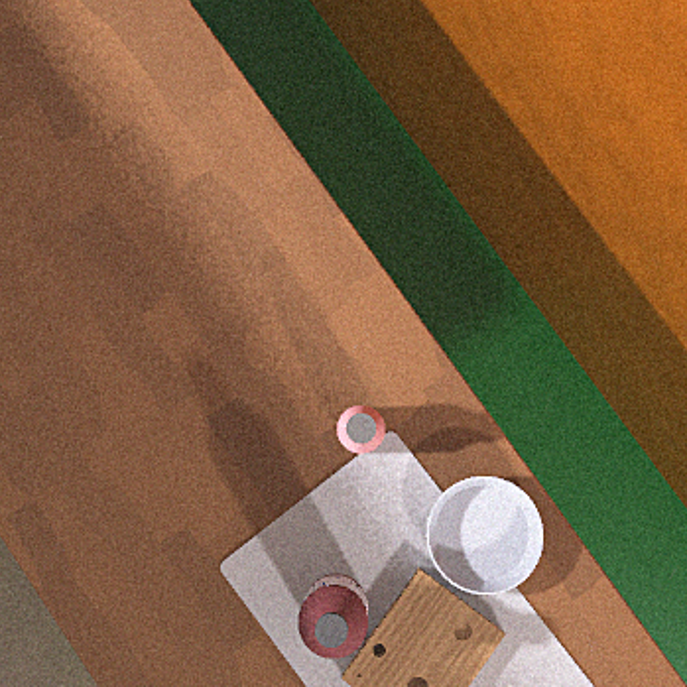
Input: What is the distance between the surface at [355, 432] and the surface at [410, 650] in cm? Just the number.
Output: 24.4
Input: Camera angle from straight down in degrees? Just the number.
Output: 7
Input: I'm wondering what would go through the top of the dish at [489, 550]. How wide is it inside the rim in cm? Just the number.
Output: 11.7
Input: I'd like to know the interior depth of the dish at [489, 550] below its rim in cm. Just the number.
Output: 2.7
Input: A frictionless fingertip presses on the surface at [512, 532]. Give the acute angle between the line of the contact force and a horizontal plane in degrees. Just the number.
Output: 90
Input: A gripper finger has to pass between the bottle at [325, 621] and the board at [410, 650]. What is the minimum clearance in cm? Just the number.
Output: 1.3
